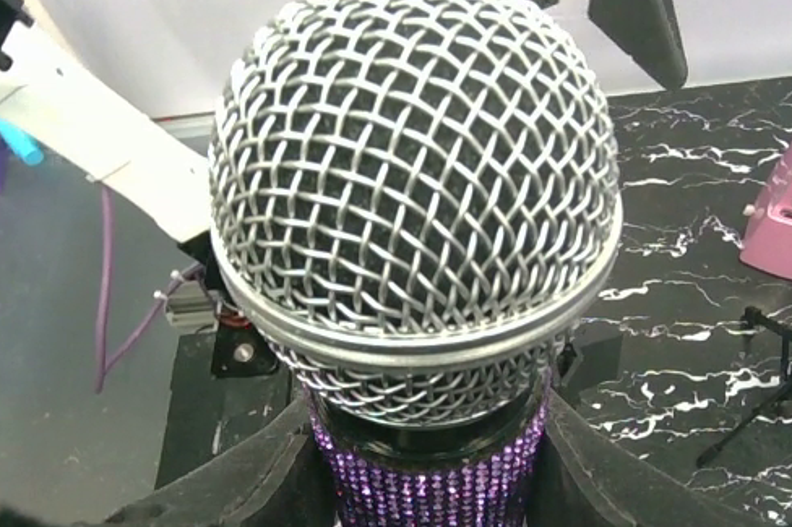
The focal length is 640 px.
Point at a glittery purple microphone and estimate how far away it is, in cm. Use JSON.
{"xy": [419, 218], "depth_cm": 6.9}
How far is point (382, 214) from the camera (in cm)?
6.9
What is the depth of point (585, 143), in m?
0.075
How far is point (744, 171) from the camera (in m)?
0.701
